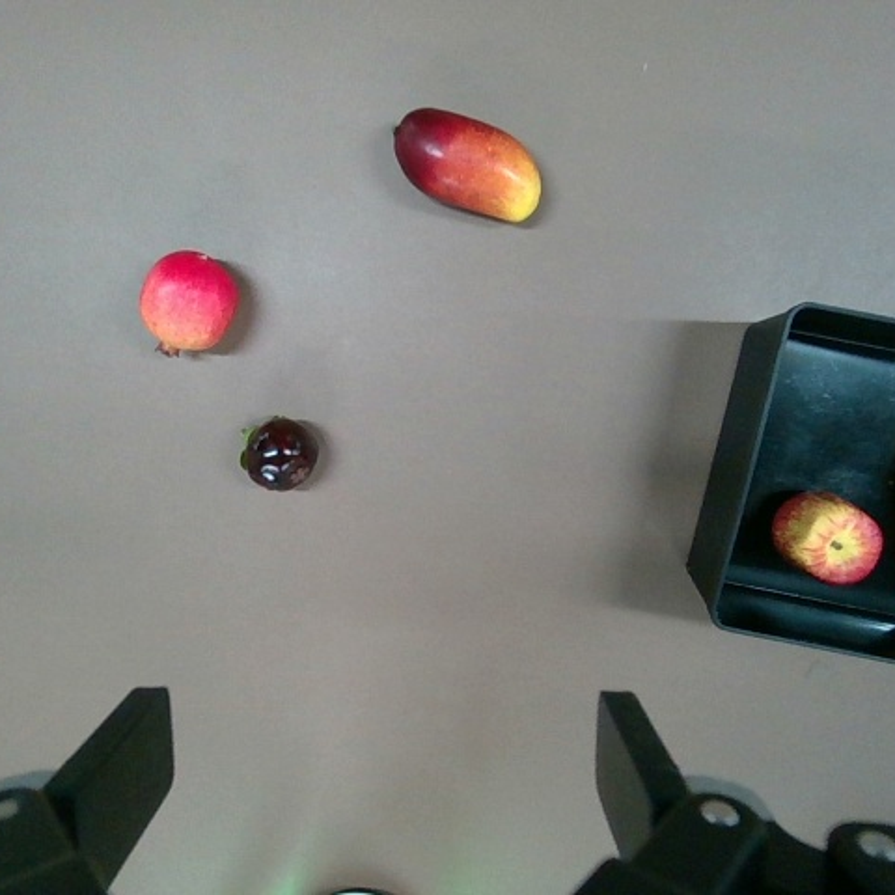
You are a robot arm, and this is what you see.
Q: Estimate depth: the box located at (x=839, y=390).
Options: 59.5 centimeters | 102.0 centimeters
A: 59.5 centimeters
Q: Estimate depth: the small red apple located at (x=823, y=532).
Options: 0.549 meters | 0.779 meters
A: 0.549 meters
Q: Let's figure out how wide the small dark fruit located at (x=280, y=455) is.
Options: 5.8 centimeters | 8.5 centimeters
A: 5.8 centimeters
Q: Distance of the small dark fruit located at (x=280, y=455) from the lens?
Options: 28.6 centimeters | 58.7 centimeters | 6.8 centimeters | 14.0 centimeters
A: 58.7 centimeters
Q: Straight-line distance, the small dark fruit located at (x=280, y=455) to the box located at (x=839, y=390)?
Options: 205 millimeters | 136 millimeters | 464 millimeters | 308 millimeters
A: 464 millimeters
